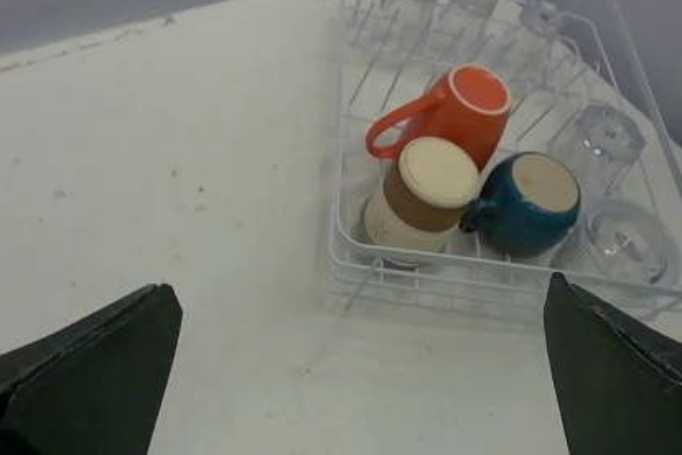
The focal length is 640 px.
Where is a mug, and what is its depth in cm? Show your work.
Location: (527, 210)
Opposite edges: (499, 249), (556, 162)
Size in the image = √((556 − 499)² + (249 − 162)²) = 104 px
Physical size ≈ 9.0 cm
Depth = focal length × physical size / size in the image = 640 × 9.0 / 104 = 55.4 cm
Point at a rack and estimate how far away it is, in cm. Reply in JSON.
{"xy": [593, 65], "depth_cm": 84.2}
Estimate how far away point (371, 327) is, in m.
0.512
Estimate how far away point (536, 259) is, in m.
0.589
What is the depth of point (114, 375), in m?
0.116
